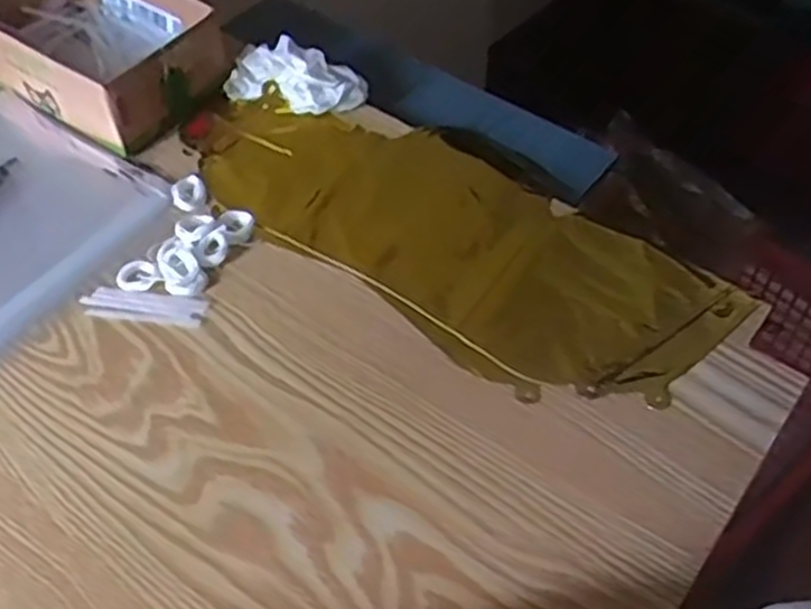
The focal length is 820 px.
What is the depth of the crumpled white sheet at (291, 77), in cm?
67.7
